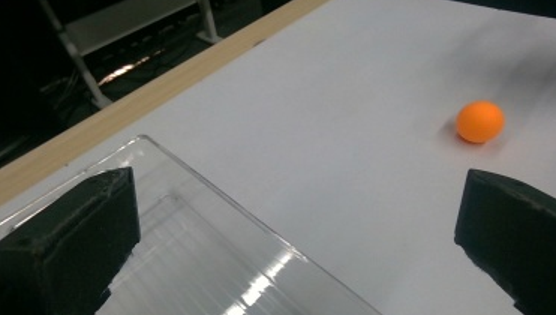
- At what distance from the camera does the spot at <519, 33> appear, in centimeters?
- It's roughly 46.1 cm from the lens.
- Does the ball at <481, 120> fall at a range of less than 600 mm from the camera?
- Yes.
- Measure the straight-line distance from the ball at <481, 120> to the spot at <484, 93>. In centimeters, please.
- The distance is about 9.9 cm.
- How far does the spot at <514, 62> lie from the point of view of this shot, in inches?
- The spot at <514, 62> sits about 16.5 in away.
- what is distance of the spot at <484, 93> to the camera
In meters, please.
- Looks like 0.384 m.
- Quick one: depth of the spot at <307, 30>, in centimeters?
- The spot at <307, 30> sits about 52.4 cm away.
